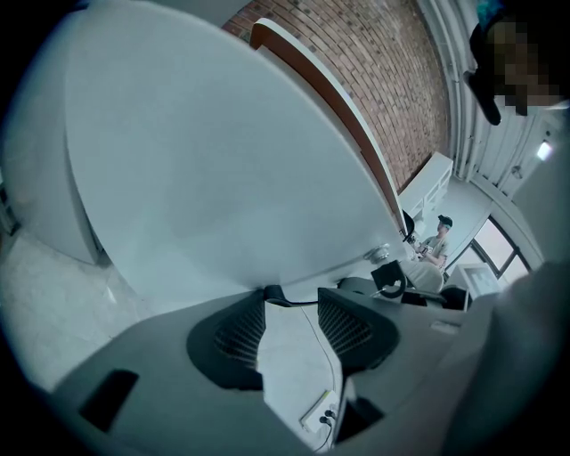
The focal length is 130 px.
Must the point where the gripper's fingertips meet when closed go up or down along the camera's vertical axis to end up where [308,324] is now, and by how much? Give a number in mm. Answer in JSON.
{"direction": "down", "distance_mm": 500}

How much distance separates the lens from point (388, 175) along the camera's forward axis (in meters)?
0.317

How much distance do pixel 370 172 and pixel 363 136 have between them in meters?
0.180

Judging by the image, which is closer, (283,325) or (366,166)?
(366,166)

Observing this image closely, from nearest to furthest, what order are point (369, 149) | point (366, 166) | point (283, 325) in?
1. point (369, 149)
2. point (366, 166)
3. point (283, 325)

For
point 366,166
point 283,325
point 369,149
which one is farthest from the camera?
point 283,325

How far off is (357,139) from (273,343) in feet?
2.494

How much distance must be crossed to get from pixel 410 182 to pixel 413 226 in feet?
2.194

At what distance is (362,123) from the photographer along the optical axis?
198mm

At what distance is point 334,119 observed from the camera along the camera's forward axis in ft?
0.770

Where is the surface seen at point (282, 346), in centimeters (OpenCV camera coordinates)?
(-3.4, 52.9, 45.9)

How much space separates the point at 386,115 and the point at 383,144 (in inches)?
9.72

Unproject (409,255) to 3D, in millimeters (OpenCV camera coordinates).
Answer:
(1245, 326, 1124)

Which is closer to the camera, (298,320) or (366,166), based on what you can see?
(366,166)

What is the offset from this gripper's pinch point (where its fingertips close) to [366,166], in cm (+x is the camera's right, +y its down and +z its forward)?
(22.0, -22.9, 24.5)

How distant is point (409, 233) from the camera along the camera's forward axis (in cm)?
114.4

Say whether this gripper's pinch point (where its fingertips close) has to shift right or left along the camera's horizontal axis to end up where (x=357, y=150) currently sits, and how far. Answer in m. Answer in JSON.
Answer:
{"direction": "right", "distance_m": 0.166}

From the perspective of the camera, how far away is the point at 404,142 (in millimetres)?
926

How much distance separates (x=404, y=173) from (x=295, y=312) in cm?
176.3

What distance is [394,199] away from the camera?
0.430 m

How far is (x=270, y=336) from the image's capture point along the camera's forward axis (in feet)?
1.535

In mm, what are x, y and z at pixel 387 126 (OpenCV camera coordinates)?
(775, -779, 790)

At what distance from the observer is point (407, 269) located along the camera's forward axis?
0.949m

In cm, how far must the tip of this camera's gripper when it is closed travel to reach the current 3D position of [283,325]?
61.3

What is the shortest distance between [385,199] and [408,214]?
1192 millimetres

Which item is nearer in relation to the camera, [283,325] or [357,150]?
[357,150]

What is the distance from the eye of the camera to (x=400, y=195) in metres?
1.335
